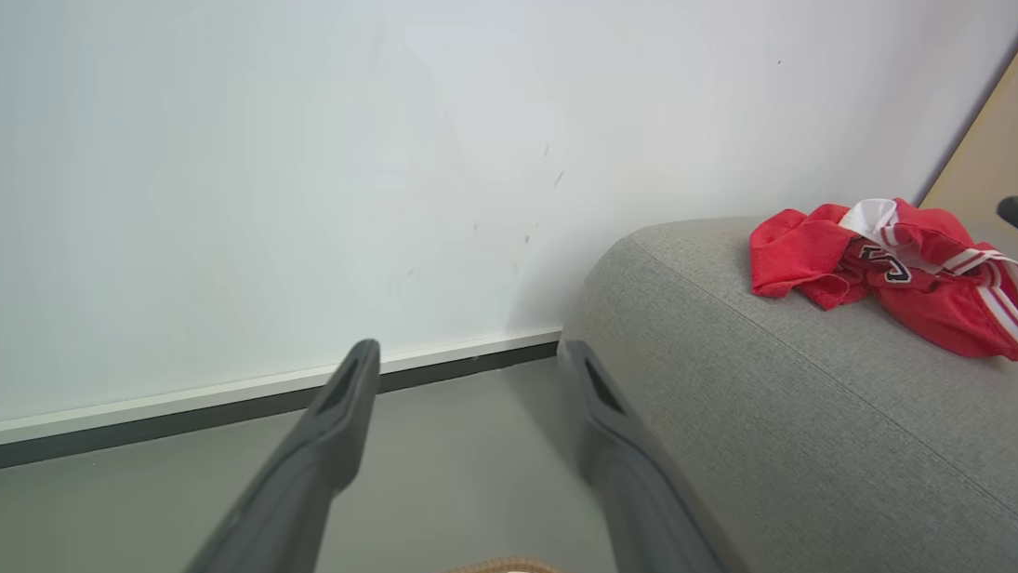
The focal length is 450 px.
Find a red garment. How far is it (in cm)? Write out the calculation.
Location: (892, 250)
Endpoints: (894, 314), (925, 210)
Size in pixels = √((925 − 894)² + (314 − 210)²) = 109 px
True size ≈ 9.7 cm
Distance from the camera = focal length × true size ÷ size in pixels = 450 × 9.7 ÷ 109 = 40.0 cm
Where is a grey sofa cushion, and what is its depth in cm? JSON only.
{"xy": [863, 446], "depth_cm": 35.2}
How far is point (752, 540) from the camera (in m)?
0.42
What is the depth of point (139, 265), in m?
0.45
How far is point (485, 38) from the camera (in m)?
0.48
